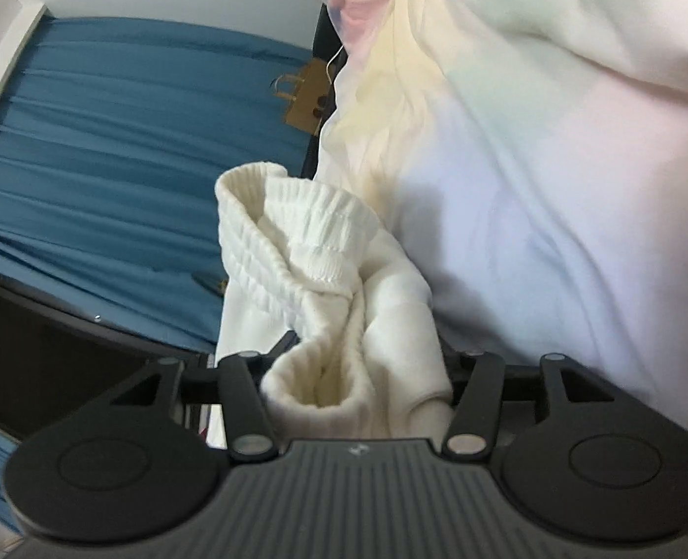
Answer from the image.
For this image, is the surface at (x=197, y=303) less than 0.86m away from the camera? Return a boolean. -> false
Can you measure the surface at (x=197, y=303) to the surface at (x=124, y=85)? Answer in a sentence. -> The segment joining the surface at (x=197, y=303) and the surface at (x=124, y=85) has a length of 1.20m.
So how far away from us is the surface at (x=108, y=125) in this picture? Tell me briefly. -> The surface at (x=108, y=125) is at a depth of 1.44m.
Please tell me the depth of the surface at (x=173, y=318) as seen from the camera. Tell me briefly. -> The surface at (x=173, y=318) appears at a camera distance of 1.45m.
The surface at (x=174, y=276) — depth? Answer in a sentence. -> The distance from the camera to the surface at (x=174, y=276) is 1.49m.
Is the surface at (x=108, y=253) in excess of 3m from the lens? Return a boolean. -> false
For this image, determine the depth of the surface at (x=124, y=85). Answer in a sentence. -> The distance from the camera to the surface at (x=124, y=85) comes out to 1.45m.
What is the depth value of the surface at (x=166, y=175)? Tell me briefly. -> The camera is separated from the surface at (x=166, y=175) by 1.52m.
